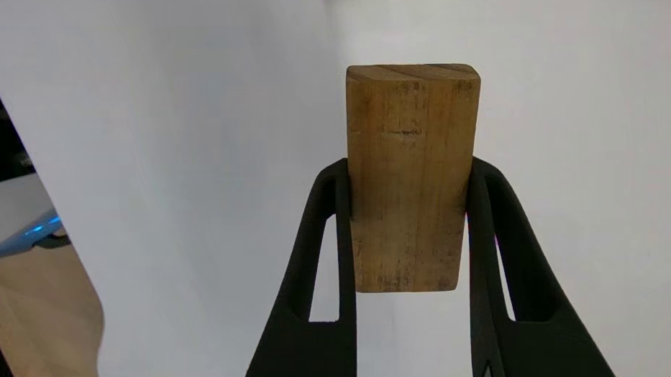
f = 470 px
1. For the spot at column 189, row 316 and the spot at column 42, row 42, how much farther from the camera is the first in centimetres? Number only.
5.7
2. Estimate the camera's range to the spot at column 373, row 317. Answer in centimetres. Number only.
33.9
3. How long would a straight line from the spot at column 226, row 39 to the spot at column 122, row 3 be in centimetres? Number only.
5.9
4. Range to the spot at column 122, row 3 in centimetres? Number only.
26.7
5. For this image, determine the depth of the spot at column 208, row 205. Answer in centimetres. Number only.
30.5
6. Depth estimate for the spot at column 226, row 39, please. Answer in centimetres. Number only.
27.7
